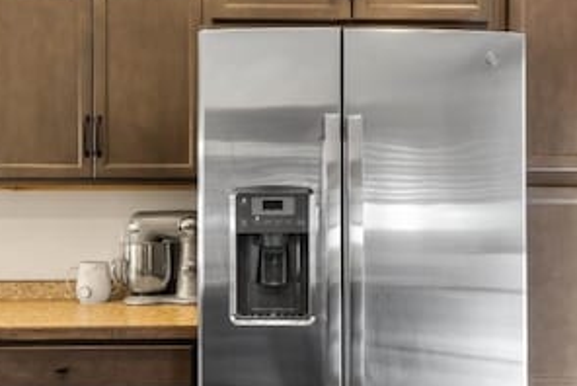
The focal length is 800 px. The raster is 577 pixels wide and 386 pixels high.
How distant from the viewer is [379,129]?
230cm

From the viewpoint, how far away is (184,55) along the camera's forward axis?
3000 mm

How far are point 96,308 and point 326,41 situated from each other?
1.34 m

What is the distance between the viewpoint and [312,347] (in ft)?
7.42

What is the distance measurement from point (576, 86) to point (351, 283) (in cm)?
101

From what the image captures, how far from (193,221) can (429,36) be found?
123 centimetres

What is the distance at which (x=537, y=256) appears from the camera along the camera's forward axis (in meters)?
2.60

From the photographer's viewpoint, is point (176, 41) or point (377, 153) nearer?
point (377, 153)

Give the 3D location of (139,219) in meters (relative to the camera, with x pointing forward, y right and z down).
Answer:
(3.16, -0.59, 0.10)

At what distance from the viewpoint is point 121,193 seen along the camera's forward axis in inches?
130

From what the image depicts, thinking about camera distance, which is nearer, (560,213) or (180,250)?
(560,213)

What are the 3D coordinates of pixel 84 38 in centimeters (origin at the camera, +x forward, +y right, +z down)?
(298, -76, -57)

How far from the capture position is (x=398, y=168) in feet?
7.52

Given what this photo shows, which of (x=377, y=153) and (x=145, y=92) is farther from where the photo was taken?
(x=145, y=92)

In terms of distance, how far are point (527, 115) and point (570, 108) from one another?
0.46ft

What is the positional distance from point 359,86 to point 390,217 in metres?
0.38

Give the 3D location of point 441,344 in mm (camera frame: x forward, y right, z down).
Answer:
(2292, 436, 431)

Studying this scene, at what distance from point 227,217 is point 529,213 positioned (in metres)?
1.00

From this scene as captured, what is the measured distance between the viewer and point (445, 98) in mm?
2324

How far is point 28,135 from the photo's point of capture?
297 cm

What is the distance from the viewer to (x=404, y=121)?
2.30 m
